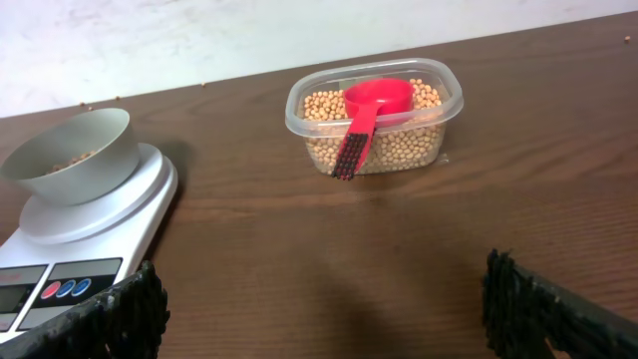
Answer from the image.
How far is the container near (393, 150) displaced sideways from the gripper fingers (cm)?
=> I'd say 6.9 cm right.
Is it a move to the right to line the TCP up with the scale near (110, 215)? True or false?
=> False.
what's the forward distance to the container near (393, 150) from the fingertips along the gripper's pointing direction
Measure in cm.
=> Looks like 20.9 cm.
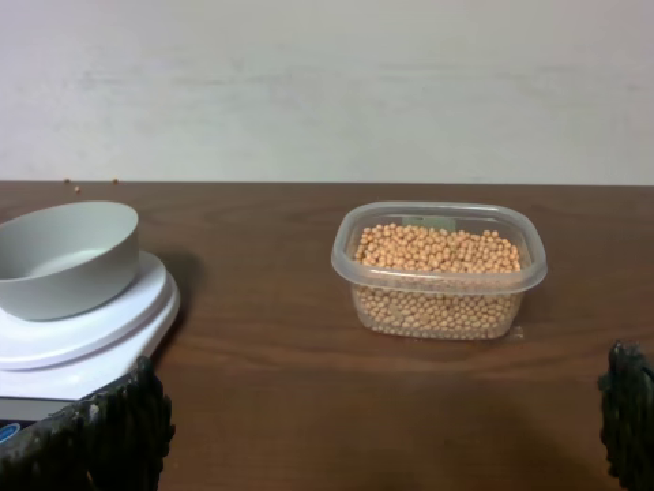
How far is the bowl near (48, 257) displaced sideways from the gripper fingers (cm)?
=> I'd say 28.5 cm left.
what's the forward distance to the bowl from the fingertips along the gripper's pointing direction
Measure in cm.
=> Looks like 26.7 cm.
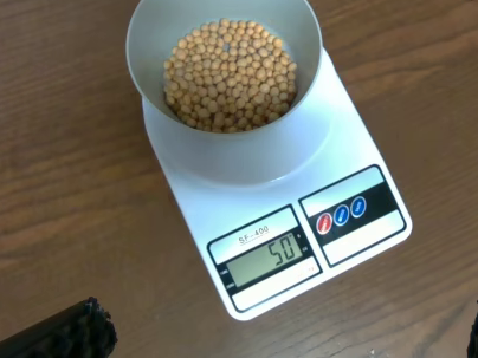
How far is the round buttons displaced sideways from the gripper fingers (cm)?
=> I'd say 3.6 cm right.
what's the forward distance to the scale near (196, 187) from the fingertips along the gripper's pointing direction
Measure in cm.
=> Looks like 18.0 cm.
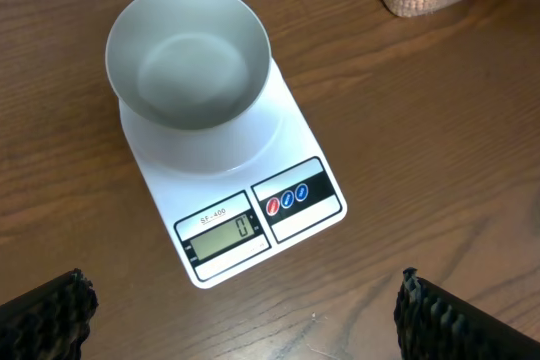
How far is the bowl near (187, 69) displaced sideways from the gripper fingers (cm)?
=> I'd say 5.1 cm left.
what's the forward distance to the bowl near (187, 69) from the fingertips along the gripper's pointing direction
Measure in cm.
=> Looks like 22.1 cm.
